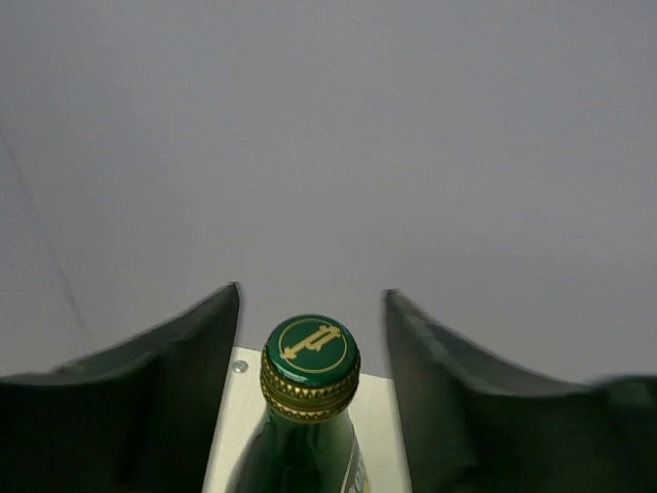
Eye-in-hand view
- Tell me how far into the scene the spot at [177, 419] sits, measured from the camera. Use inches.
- Its depth is about 3 in.
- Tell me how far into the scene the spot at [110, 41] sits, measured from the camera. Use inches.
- Its depth is about 14 in.
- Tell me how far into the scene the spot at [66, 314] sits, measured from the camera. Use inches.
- Its depth is about 24 in.
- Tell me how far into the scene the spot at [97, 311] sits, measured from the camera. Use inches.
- Its depth is about 24 in.
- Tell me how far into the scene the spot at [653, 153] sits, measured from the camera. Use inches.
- Its depth is about 13 in.
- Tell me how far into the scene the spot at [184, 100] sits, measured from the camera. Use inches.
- Its depth is about 15 in.
